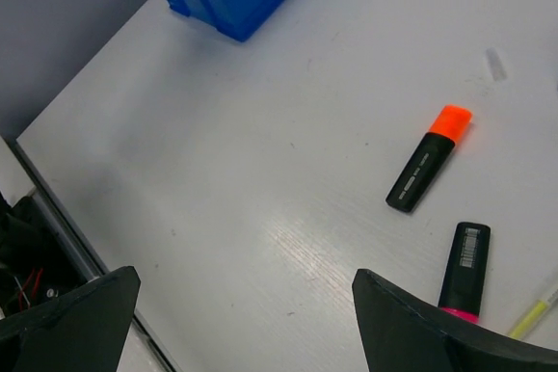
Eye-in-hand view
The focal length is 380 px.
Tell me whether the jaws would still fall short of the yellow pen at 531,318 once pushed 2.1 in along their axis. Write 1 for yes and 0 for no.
0

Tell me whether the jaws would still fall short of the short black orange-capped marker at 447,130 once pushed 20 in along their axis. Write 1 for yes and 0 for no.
0

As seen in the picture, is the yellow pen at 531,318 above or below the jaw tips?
Below.

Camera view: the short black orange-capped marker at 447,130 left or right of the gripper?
Right.

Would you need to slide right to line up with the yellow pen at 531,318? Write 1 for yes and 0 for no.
1

